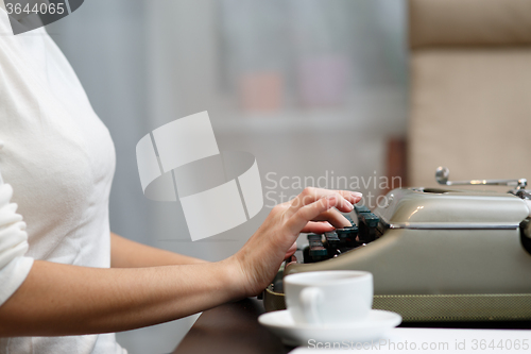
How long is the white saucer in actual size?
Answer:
around 13.3 centimetres
